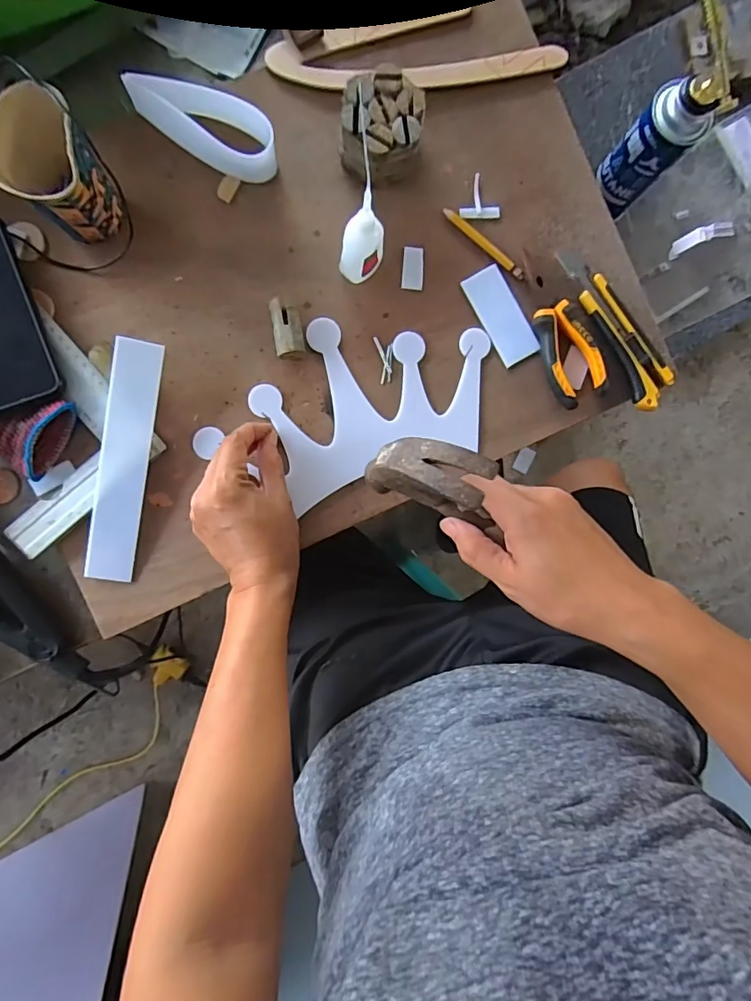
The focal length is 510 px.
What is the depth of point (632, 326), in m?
0.48
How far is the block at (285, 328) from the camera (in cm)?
46.5
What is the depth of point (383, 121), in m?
0.43
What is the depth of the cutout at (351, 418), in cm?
47.6
